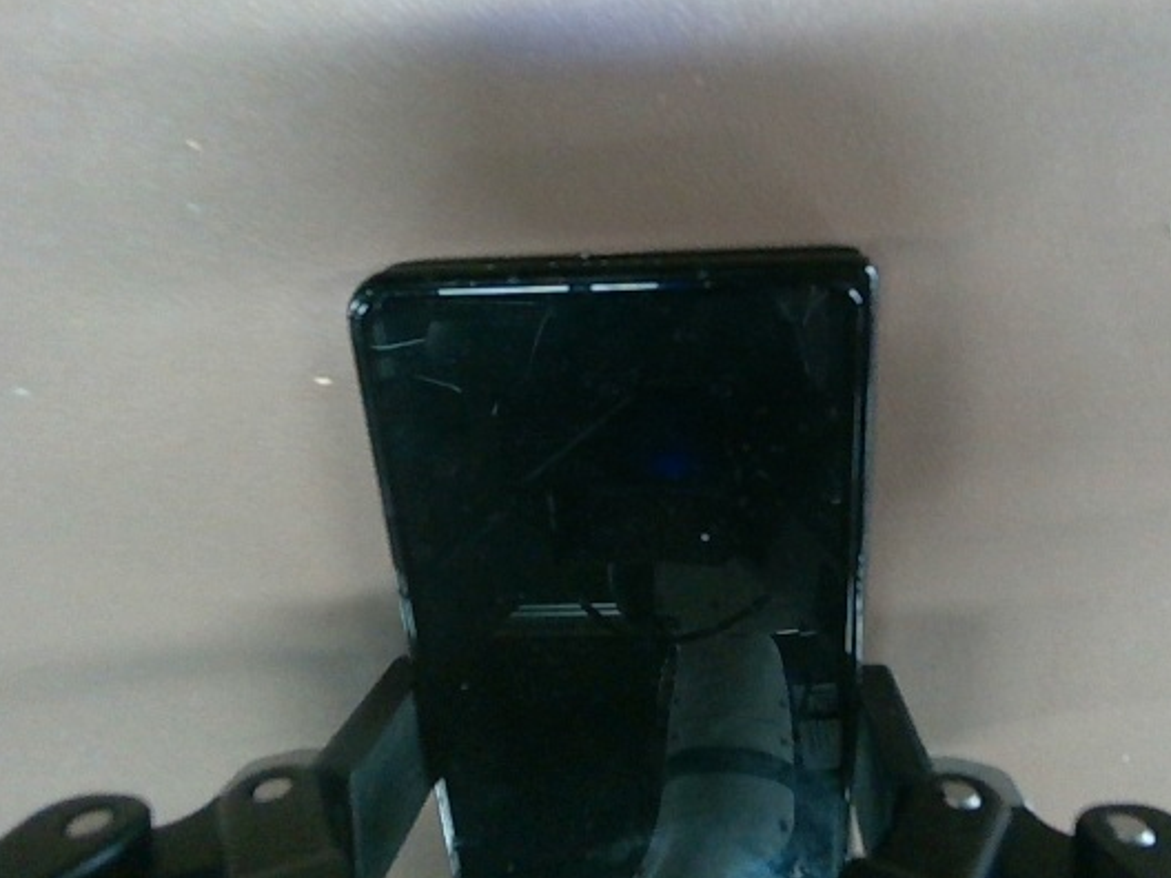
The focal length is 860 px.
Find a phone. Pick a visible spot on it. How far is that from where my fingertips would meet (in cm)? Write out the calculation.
Where the fingertips would meet: at (649, 697), depth ≈ 16.4 cm
Phone: at (619, 442), depth ≈ 12.0 cm
Ahead = object depth - fingertip depth = 12.0 - 16.4 = -4.4 cm
Right of the fingertips ≈ -0.1 cm
Down from the fingertips ≈ -5.2 cm
Total distance = √(ahead² + right² + down²) = √((-4.4)² + (-0.1)² + (-5.2)²) = 6.8 cm
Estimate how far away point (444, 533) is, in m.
0.125
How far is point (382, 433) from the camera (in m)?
0.119
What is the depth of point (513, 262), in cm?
11.5
